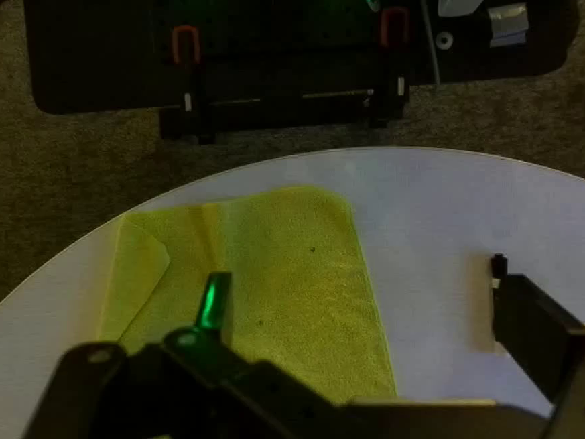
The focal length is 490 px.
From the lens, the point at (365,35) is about 0.57 m away.
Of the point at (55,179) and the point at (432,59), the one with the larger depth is the point at (55,179).
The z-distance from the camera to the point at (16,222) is 1.31 m.
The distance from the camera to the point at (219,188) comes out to 0.58 m.
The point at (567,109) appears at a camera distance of 1.26 m.
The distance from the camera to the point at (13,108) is 1.30 m.
